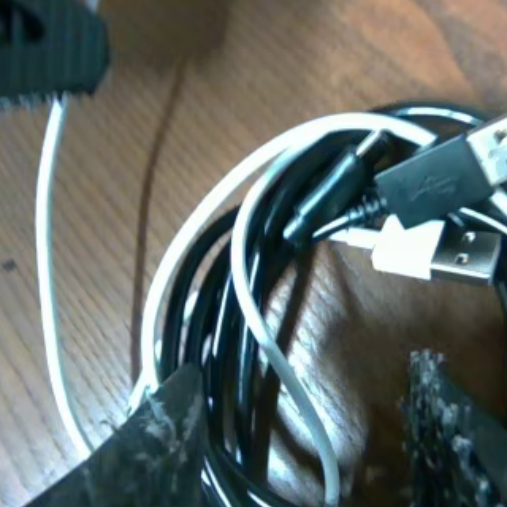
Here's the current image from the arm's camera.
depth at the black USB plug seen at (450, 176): 104 mm
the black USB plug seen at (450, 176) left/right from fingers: Right 32 mm
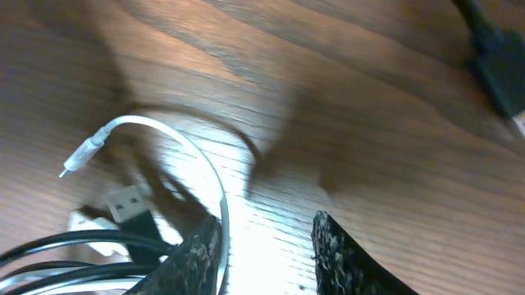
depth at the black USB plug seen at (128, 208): 126 mm
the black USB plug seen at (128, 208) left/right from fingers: Left 63 mm
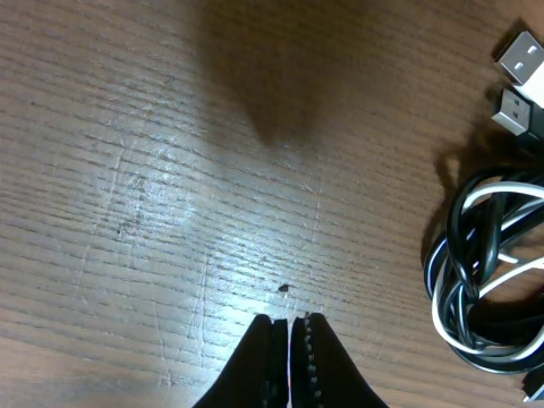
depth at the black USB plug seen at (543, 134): 125 mm
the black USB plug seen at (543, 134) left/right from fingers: Right 88 mm
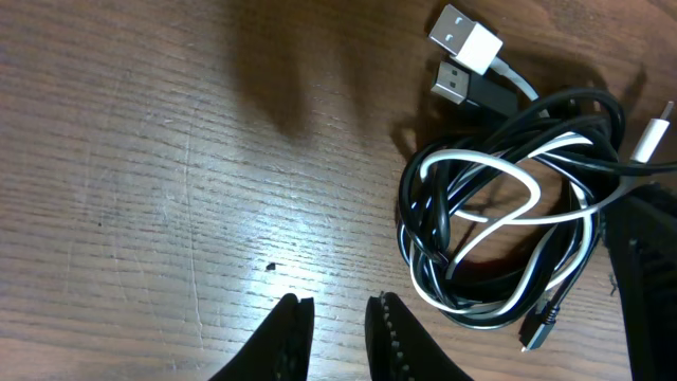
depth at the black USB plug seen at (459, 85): 122 mm
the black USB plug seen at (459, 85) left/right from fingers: Right 43 mm
